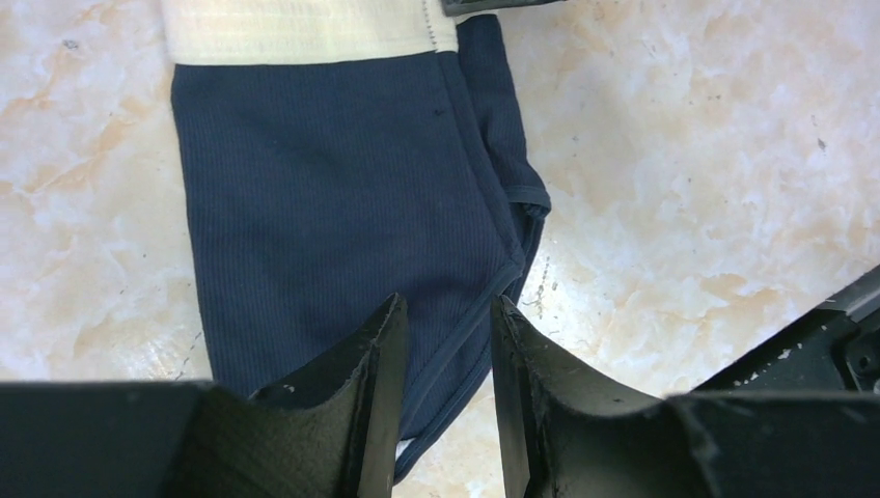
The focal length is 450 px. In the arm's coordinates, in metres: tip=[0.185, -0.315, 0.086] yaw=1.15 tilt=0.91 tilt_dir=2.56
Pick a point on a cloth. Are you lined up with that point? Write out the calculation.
Cloth: at (367, 196)
Going straight down, the gripper lands at: (421, 293)
Error right in the image ≈ -0.024 m
Error up in the image ≈ 0.044 m
Image right, in the arm's axes = (cos(yaw), sin(yaw)) = (cos(1.15), sin(1.15)) = (0.408, 0.913)
Image up, in the arm's axes = (-sin(yaw), cos(yaw)) = (-0.913, 0.408)
Move = error right × image right + error up × image up = -0.024 × (0.408, 0.913) + 0.044 × (-0.913, 0.408) = (-0.050, -0.004) m
New position = tip + move = (0.185, -0.315) + (-0.050, -0.004) = (0.135, -0.319) m
Length of the move = √((-0.050)² + (-0.004)²) = 0.050 m
Lined up (within 0.02 m)? 0.050 ≥ 0.02, so no
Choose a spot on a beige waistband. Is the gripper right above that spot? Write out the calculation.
Beige waistband: at (221, 31)
Going straight down, the gripper lands at: (421, 293)
Error right in the image ≈ -0.090 m
Error up in the image ≈ 0.118 m
Image right, in the arm's axes = (cos(yaw), sin(yaw)) = (cos(1.15), sin(1.15)) = (0.408, 0.913)
Image up, in the arm's axes = (-sin(yaw), cos(yaw)) = (-0.913, 0.408)
Move = error right × image right + error up × image up = -0.090 × (0.408, 0.913) + 0.118 × (-0.913, 0.408) = (-0.144, -0.034) m
New position = tip + move = (0.185, -0.315) + (-0.144, -0.034) = (0.041, -0.349) m
Length of the move = √((-0.144)² + (-0.034)²) = 0.148 m
Lined up (within 0.02 m)? 0.148 ≥ 0.02, so no
